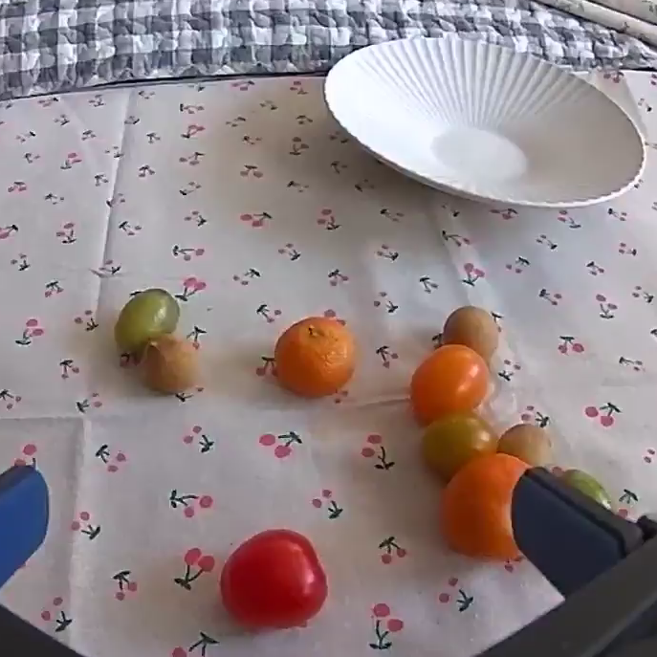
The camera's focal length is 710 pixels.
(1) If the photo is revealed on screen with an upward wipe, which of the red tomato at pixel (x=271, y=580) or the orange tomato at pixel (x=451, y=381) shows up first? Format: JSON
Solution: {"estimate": "the red tomato"}
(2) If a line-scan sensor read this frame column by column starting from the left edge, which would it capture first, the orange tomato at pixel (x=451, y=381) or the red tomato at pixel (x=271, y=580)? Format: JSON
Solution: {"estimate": "the red tomato"}
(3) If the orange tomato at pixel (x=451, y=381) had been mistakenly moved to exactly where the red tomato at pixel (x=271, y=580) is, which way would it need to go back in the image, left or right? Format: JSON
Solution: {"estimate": "right"}
